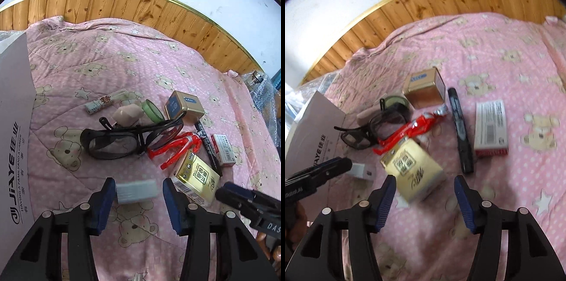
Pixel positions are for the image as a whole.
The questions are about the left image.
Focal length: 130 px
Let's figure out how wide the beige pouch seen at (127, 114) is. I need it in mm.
approximately 30 millimetres

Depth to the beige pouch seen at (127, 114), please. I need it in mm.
approximately 159 millimetres

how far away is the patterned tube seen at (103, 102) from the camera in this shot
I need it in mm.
approximately 195 millimetres

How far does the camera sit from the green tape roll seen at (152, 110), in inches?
approximately 7.6 inches

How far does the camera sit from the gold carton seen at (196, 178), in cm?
approximately 16.5 centimetres

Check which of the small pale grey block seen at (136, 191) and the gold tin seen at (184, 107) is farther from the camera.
the gold tin

